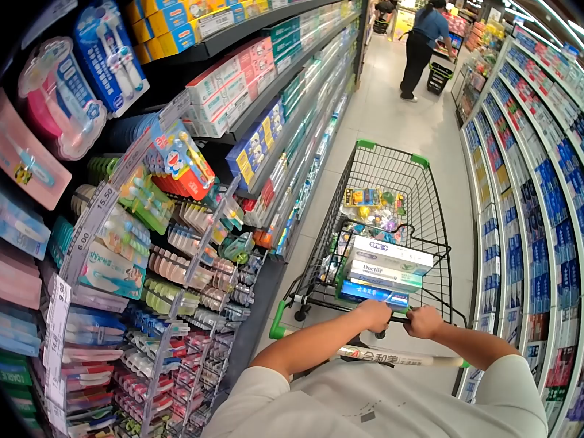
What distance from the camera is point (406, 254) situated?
0.561 meters

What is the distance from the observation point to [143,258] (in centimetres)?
39.4

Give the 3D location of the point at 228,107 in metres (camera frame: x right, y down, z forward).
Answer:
(-0.144, -0.244, 0.436)

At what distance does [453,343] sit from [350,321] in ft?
0.797

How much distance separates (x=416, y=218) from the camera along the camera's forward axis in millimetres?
907

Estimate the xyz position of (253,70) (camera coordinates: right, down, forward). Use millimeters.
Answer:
(-104, -376, 470)

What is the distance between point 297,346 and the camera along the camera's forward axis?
35.1cm

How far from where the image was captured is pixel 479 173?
1.460 m

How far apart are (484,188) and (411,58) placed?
5.060 ft

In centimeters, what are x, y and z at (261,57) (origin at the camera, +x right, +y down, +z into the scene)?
(-8.8, -42.5, 47.1)

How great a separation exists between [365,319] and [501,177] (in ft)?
5.677

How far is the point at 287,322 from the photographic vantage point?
1.229m

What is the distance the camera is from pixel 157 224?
1.419 feet

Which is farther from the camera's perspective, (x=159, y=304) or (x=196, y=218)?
(x=196, y=218)

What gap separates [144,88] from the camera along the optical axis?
0.869 feet

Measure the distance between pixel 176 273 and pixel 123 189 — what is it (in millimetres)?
275

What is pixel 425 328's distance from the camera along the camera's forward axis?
1.385ft

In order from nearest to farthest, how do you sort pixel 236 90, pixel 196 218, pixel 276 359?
pixel 276 359
pixel 236 90
pixel 196 218

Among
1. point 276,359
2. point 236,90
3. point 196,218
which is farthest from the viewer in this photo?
point 196,218

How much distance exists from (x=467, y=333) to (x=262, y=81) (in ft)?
2.513

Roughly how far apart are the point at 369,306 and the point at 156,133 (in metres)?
0.555
